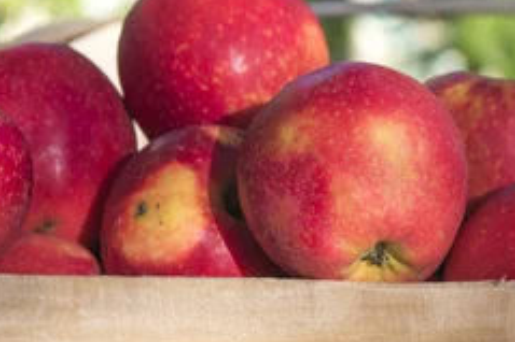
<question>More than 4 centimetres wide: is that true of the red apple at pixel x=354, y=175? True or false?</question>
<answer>true</answer>
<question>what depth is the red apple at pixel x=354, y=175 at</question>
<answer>about 81.7 centimetres</answer>
